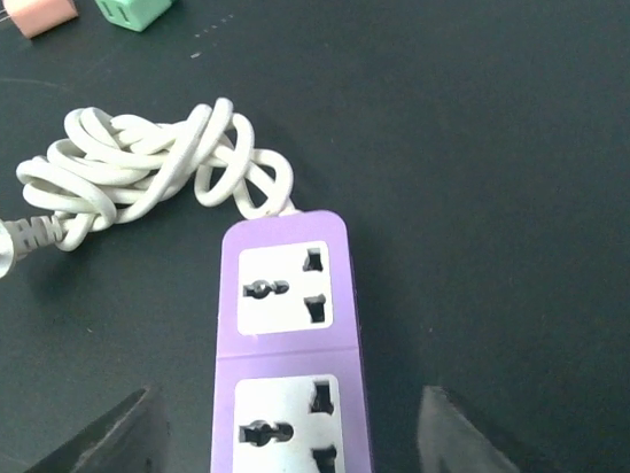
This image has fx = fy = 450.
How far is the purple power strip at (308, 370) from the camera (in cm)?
15.1
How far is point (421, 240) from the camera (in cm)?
19.3
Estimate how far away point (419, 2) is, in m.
0.270
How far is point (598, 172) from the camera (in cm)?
19.2
